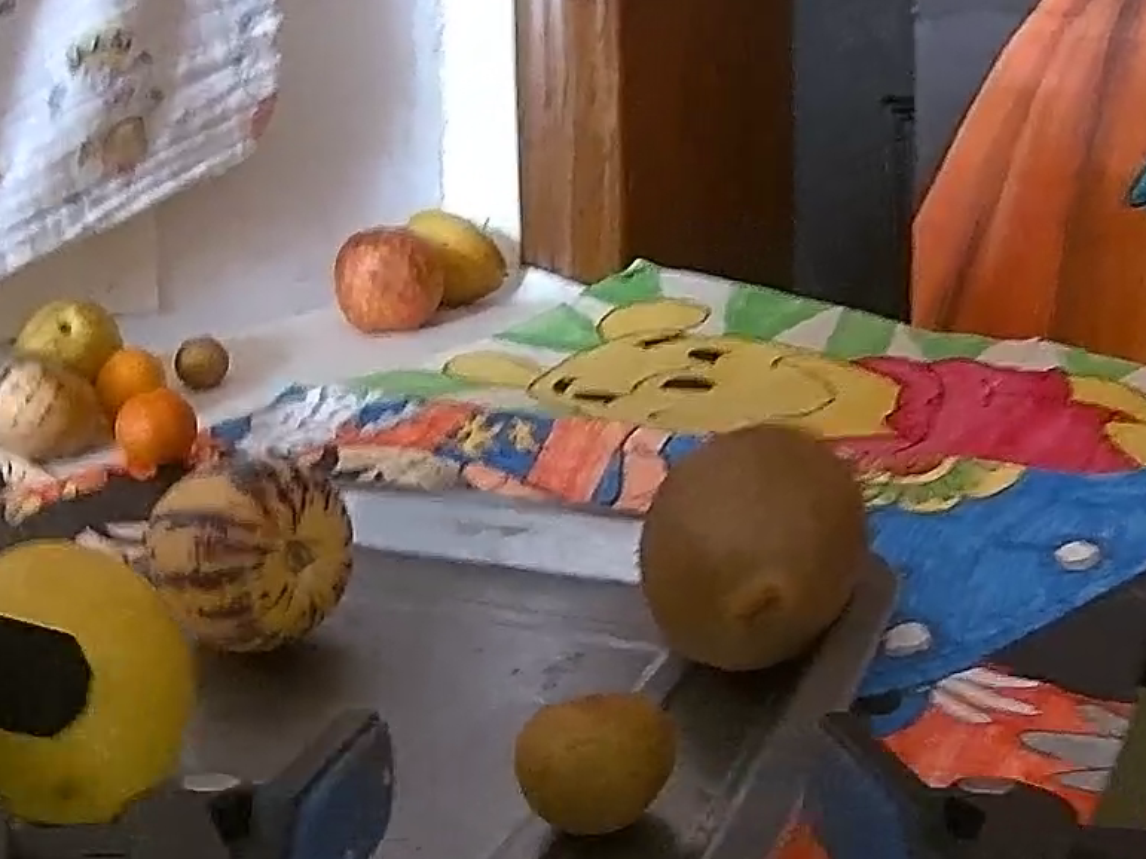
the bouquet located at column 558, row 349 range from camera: Not in the image
